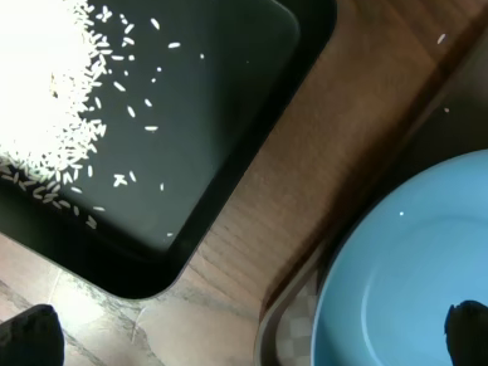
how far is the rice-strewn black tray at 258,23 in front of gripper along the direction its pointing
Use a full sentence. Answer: The approach depth from the fingertips to the rice-strewn black tray at 258,23 is about 6.8 in.
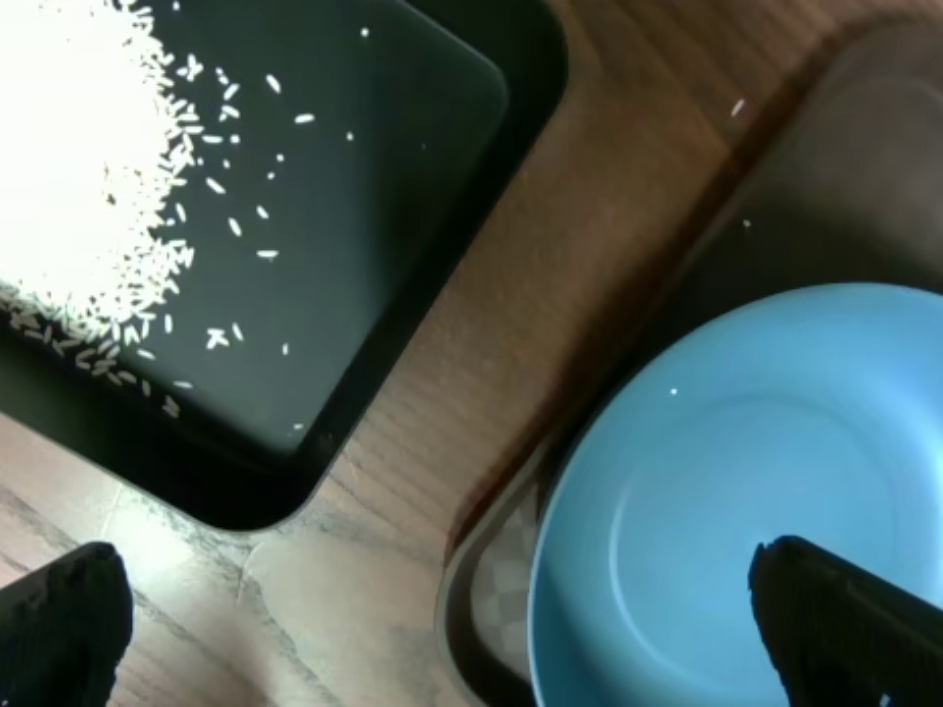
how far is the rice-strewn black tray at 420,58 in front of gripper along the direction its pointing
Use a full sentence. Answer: The approach depth from the fingertips to the rice-strewn black tray at 420,58 is about 6.9 in.
